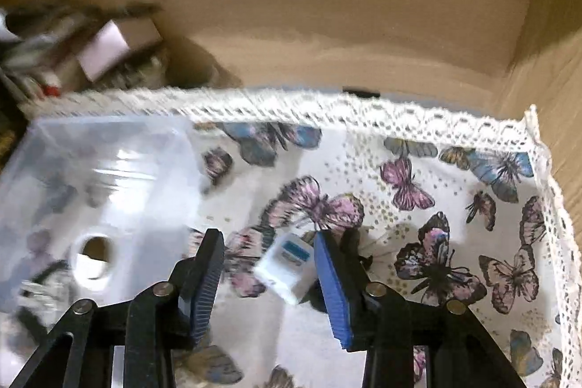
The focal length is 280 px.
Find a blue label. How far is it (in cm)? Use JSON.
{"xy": [298, 250], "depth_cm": 15.0}
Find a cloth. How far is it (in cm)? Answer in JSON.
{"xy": [429, 188], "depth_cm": 20.4}
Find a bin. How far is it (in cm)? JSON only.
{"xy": [51, 151], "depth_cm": 21.1}
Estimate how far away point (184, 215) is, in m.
0.206
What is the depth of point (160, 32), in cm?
28.7
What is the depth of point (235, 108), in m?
0.255
